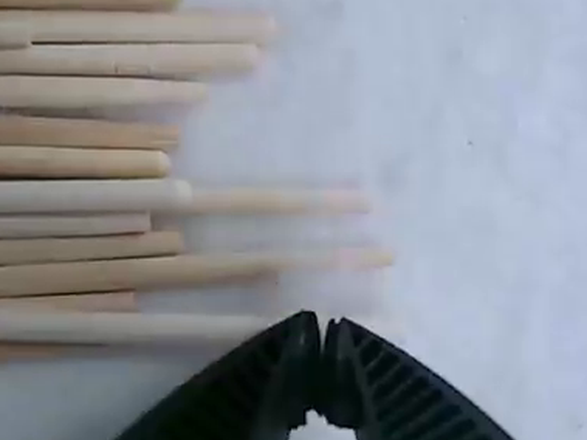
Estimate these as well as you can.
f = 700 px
<question>Depth reading at the chopsticks at (13, 121)? (Unit: cm) Digits only.</question>
<answer>14</answer>
<question>Range to point (374, 327)? (Unit: cm) Digits only.</question>
<answer>15</answer>
<question>What's the camera depth reading for point (155, 237)? (Unit: cm) Digits only.</question>
<answer>14</answer>
<question>If I'm looking through this camera, how far away is point (62, 151)? (Unit: cm) Digits only.</question>
<answer>14</answer>
<question>In this picture, how far from the camera is point (369, 39)? (Unit: cm) Digits only.</question>
<answer>15</answer>
<question>Can you tell how far point (138, 192) is from the camera? (Unit: cm) Digits only.</question>
<answer>14</answer>
